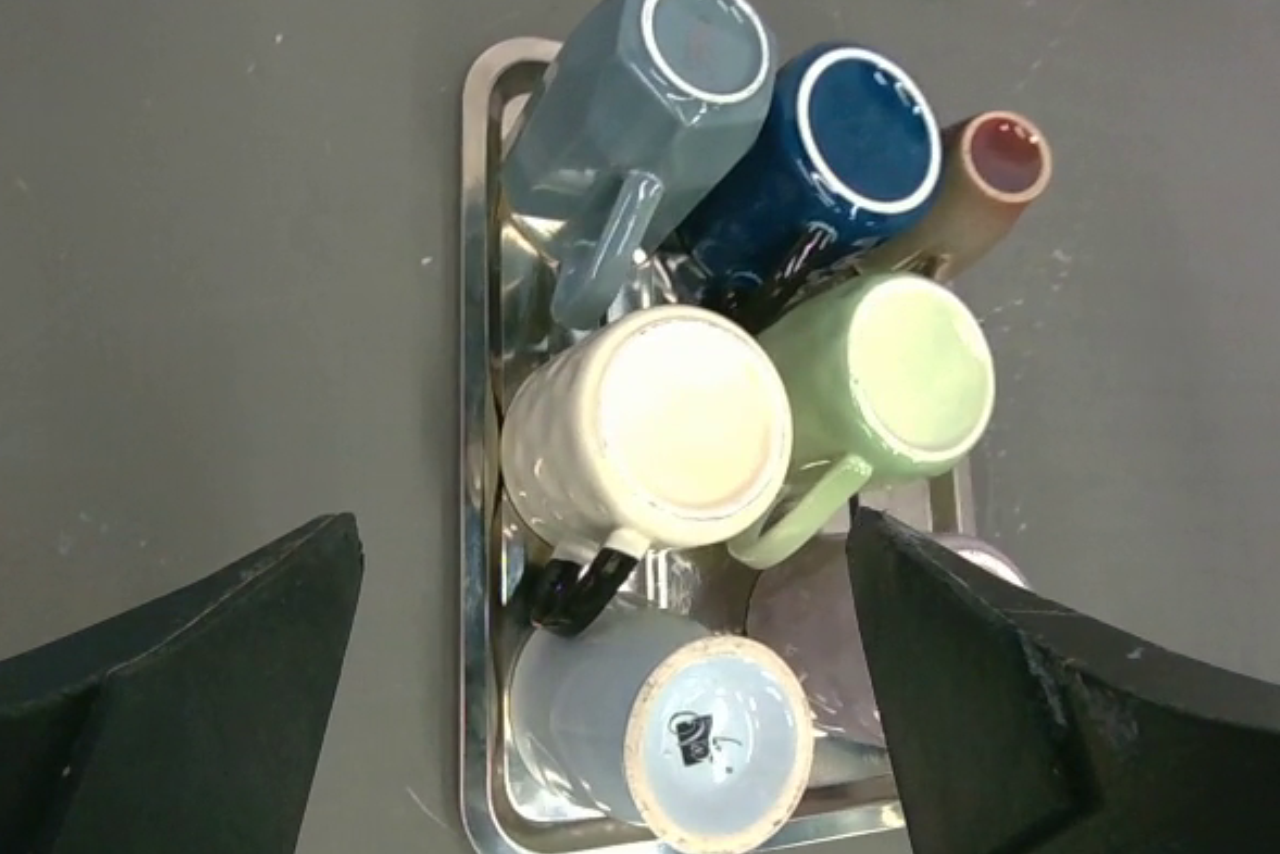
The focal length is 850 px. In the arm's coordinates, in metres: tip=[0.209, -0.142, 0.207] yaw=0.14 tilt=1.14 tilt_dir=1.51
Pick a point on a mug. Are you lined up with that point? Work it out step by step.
Mug: at (885, 368)
Spot straight below the gripper: (405, 579)
Error right in the image ≈ 0.155 m
Error up in the image ≈ 0.076 m
Image right, in the arm's axes = (cos(yaw), sin(yaw)) = (cos(0.14), sin(0.14)) = (0.990, 0.140)
Image up, in the arm's axes = (-sin(yaw), cos(yaw)) = (-0.140, 0.990)
Move = error right · image right + error up · image up = 0.155 · (0.990, 0.140) + 0.076 · (-0.140, 0.990) = (0.143, 0.097) m
New position = tip + move = (0.209, -0.142) + (0.143, 0.097) = (0.352, -0.045) m
Length of the move = √(0.143² + 0.097²) = 0.173 m
Lined up (within 0.02 m)? 0.173 ≥ 0.02, so no
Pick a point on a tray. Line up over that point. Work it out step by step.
Tray: at (544, 842)
Spot straight below the gripper: (405, 579)
Error right in the image ≈ 0.057 m
Error up in the image ≈ -0.098 m
Image right, in the arm's axes = (cos(yaw), sin(yaw)) = (cos(0.14), sin(0.14)) = (0.990, 0.140)
Image up, in the arm's axes = (-sin(yaw), cos(yaw)) = (-0.140, 0.990)
Move = error right · image right + error up · image up = 0.057 · (0.990, 0.140) + (-0.098) · (-0.140, 0.990) = (0.070, -0.089) m
New position = tip + move = (0.209, -0.142) + (0.070, -0.089) = (0.279, -0.231) m
Length of the move = √(0.070² + (-0.089)²) = 0.113 m
Lined up before the move (within 0.02 m)? 0.113 ≥ 0.02, so no
